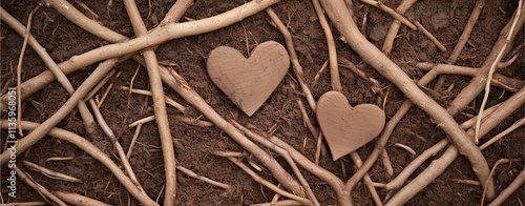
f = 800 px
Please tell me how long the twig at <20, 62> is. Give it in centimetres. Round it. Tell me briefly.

End to end, the twig at <20, 62> spans about 10 centimeters.

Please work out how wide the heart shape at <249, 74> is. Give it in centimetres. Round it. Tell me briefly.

The estimated width of the heart shape at <249, 74> is 6 centimeters.

